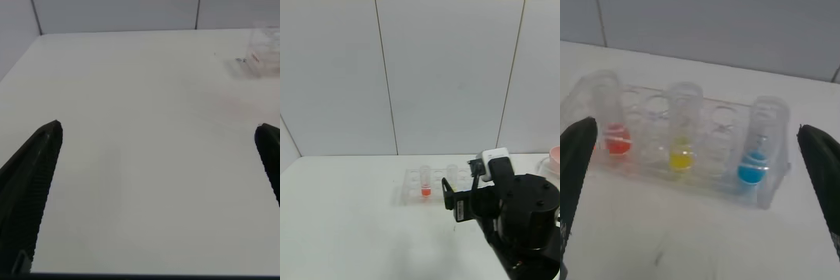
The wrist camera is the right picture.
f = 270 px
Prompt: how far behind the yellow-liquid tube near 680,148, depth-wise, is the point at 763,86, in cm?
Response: 16.0 cm.

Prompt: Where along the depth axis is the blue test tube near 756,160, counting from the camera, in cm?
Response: 27.0 cm.

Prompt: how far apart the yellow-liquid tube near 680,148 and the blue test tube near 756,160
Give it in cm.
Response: 7.8 cm.

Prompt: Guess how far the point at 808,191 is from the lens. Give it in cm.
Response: 32.3 cm.

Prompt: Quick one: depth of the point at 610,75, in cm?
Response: 43.8 cm.

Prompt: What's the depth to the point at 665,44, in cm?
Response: 46.6 cm.

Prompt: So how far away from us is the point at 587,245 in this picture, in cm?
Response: 25.6 cm.

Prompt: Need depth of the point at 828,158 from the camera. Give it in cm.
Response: 10.2 cm.

